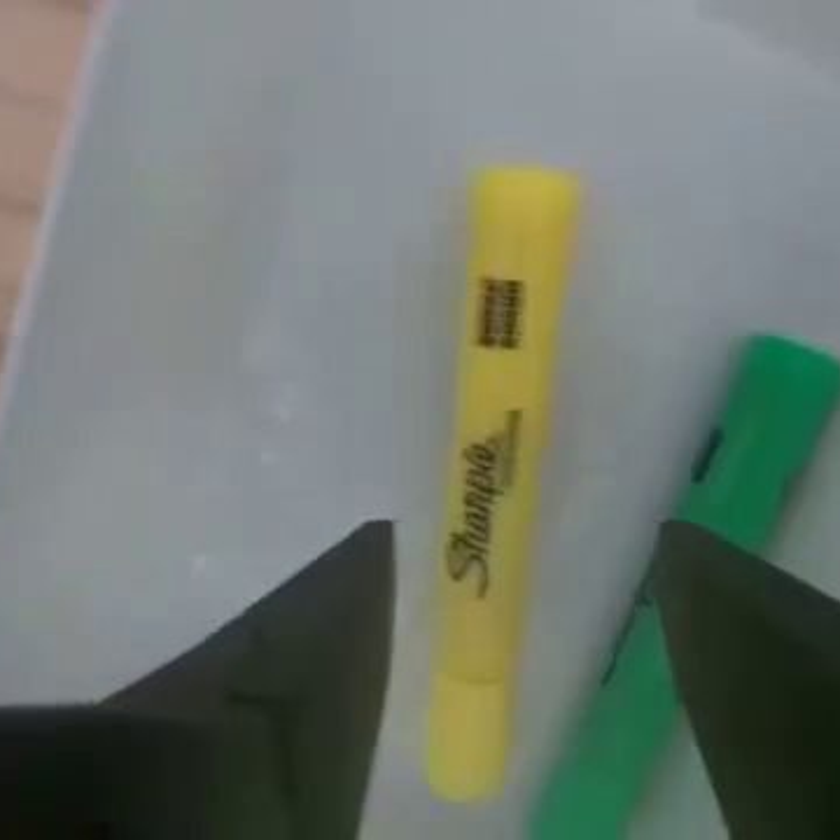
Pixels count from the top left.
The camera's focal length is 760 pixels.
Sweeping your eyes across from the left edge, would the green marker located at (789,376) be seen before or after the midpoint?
after
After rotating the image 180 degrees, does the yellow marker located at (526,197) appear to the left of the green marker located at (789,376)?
no
